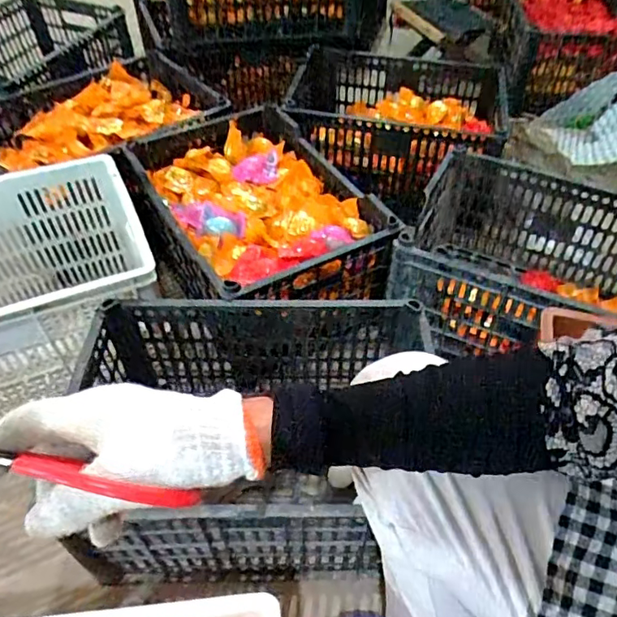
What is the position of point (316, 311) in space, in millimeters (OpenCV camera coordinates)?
(12, 5, 742)

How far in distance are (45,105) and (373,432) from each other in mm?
1150

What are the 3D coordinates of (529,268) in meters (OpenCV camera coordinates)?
(0.441, -0.078, 1.045)

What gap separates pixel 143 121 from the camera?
1090 millimetres

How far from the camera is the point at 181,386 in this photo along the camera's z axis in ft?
2.87

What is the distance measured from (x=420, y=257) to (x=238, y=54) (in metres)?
0.90

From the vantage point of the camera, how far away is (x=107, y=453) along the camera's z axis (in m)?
0.28

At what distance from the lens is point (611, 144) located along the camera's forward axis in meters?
1.29

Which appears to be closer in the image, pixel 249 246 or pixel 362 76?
pixel 249 246

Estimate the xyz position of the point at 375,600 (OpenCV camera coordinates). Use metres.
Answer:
(0.090, 0.390, 0.685)

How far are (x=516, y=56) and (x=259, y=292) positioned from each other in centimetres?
102.7

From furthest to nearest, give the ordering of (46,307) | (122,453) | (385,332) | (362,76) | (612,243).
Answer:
(362,76) > (612,243) > (385,332) > (46,307) > (122,453)

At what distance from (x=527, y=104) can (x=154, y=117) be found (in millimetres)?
962

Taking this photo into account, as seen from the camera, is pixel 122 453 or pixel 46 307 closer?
pixel 122 453

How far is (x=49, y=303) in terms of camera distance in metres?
0.71

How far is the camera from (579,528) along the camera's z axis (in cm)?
36.1

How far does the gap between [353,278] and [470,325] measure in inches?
8.18

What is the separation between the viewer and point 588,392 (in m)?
0.29

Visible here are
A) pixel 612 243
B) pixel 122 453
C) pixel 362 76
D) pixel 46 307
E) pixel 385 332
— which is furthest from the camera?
pixel 362 76

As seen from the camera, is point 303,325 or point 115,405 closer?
point 115,405

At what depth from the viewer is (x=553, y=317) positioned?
689 millimetres

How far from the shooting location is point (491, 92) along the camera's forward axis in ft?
4.61

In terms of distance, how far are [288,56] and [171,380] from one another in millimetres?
968
